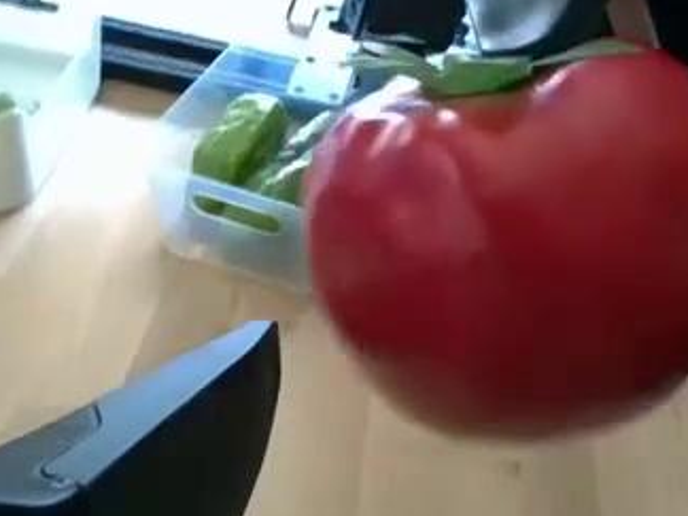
Question: wrist camera: gripper needs up or down to point at the tomato? Reply in plain English.
Answer: Go up.

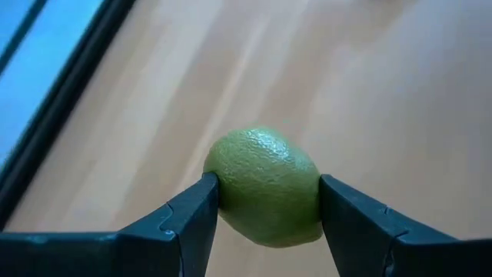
Question: wrist camera: gripper needs up or down to point at the green lime? Reply in plain English.
Answer: Go up.

